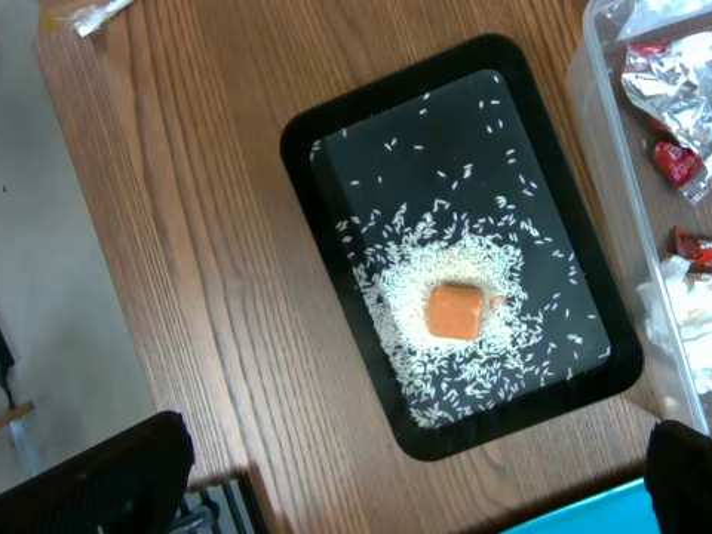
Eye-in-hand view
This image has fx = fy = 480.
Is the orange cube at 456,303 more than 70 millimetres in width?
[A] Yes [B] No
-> [B]
